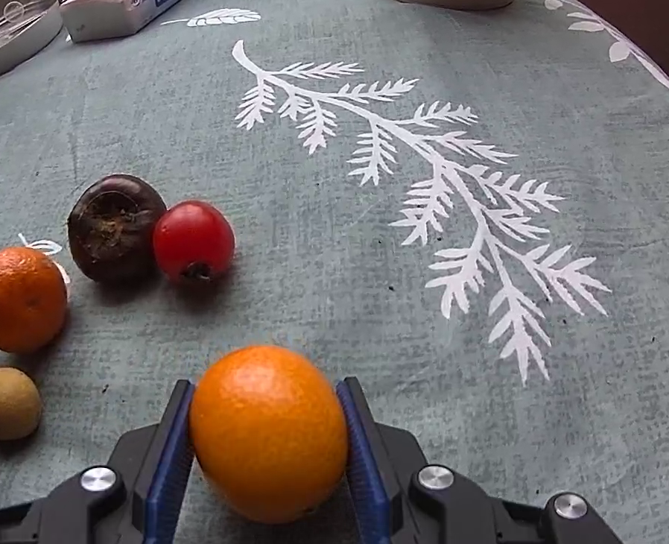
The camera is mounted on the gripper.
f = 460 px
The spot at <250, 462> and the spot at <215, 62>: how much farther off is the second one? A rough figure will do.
About 182 mm.
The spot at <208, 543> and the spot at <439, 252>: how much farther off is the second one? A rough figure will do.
About 59 mm.
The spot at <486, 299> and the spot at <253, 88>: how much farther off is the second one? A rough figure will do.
About 99 mm.
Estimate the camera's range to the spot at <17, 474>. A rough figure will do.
About 112 mm.
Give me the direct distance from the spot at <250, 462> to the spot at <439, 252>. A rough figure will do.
About 101 mm.
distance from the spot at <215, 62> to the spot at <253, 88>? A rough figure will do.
About 52 mm.
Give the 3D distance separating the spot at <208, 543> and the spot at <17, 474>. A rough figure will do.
About 71 mm.
